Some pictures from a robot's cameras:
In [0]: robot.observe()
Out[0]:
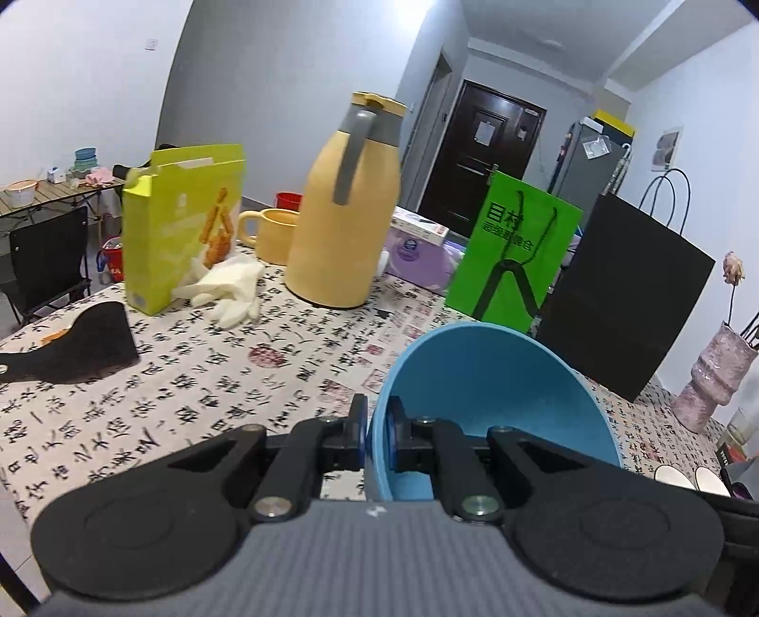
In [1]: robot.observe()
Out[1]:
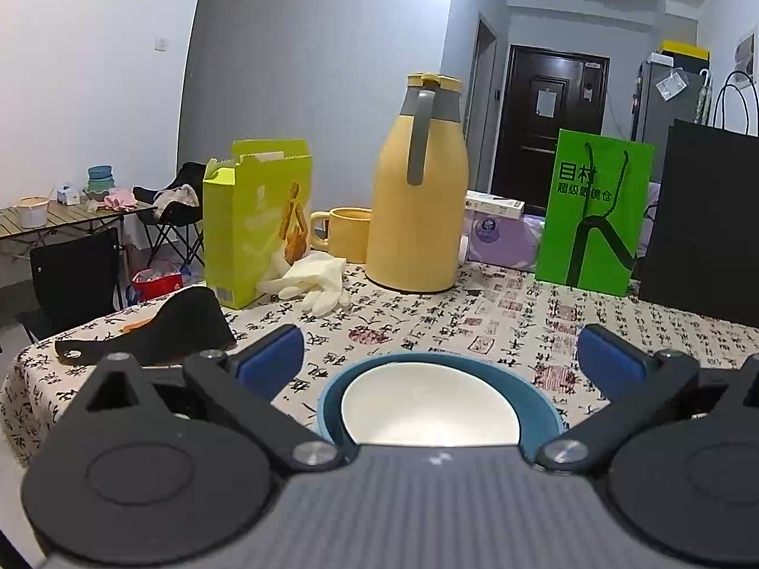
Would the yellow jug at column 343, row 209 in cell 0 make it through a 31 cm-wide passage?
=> Yes
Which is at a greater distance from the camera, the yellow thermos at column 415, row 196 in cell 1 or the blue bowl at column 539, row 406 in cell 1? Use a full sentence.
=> Of the two, the yellow thermos at column 415, row 196 in cell 1 and the blue bowl at column 539, row 406 in cell 1, the farther is the yellow thermos.
